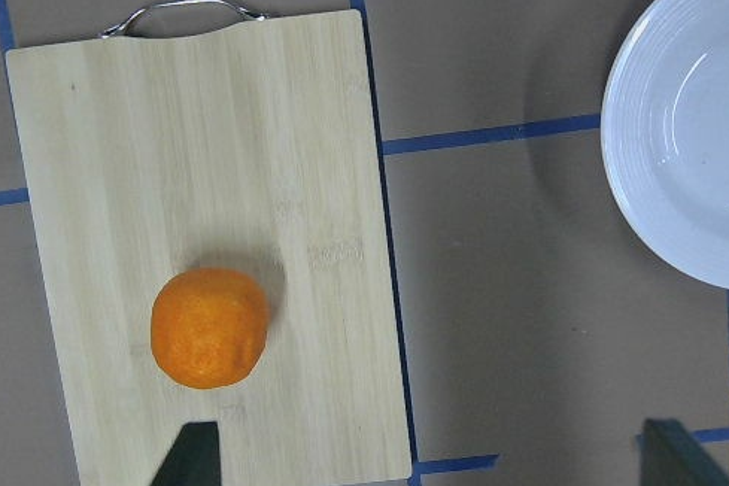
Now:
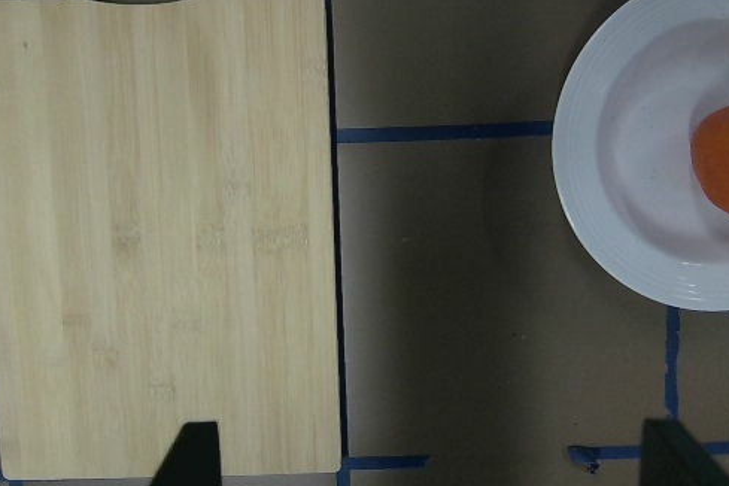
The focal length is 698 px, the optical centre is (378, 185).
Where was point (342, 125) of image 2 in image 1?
[387, 137]
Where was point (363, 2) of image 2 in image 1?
[398, 13]
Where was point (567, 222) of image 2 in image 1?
[620, 214]
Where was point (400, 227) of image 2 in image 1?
[452, 233]
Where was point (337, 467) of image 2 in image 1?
[408, 473]
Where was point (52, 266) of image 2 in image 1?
[116, 298]
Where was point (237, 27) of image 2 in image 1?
[277, 50]
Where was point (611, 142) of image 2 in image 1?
[660, 131]
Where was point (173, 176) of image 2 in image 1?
[226, 202]
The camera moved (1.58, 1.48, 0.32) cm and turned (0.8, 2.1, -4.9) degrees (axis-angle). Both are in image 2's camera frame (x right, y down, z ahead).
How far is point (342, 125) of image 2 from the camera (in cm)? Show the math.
Same point in image 1: (387, 137)
Lens distortion: small
With the camera's turn undone = (387, 137) rotated by (-0.8, -2.1, 4.9) degrees = (365, 147)
Shift in x = 365 − 342 = 23 px
Pixels from centre = 365 − 378 = -13 px
Depth = (focal length × move right − pixels from centre × move ahead) ÷ shift = (698 × 1.58 − (-13) × 0.32) ÷ 23 = (1102.84 − (-4.16)) ÷ 23 = 1107 ÷ 23 = 48.1 cm
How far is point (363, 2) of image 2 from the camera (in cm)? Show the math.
Same point in image 1: (398, 13)
Lens distortion: small
With the camera's turn undone = (398, 13) rotated by (-0.8, -2.1, 4.9) degrees = (387, 25)
Shift in x = 387 − 363 = 24 px
Pixels from centre = 387 − 378 = 9 px
Depth = (focal length × move right − pixels from centre × move ahead) ÷ shift = (698 × 1.58 − 9 × 0.32) ÷ 24 = (1102.84 − 2.88) ÷ 24 = 1099.96 ÷ 24 = 45.8 cm
